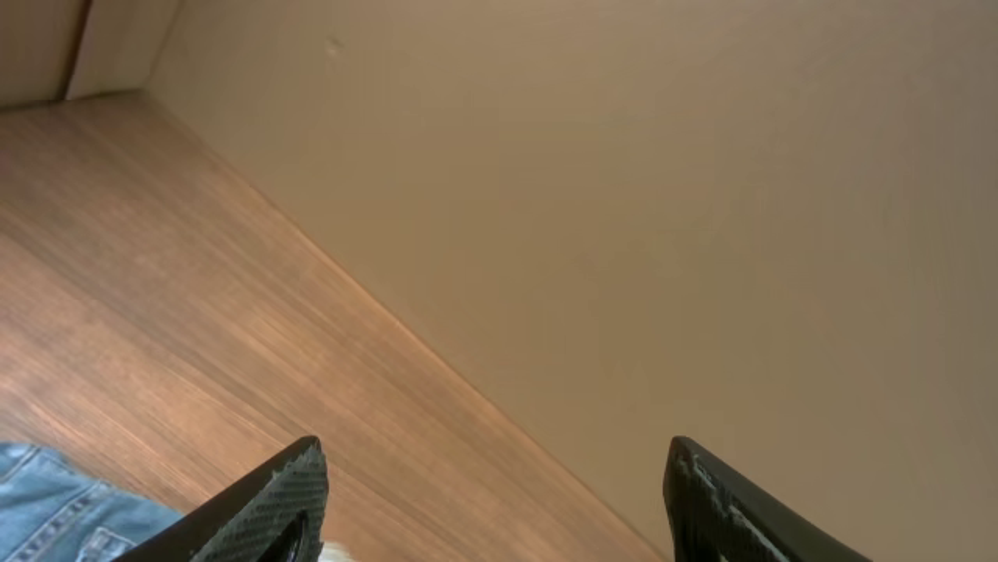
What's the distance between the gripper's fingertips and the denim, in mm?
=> 445 millimetres
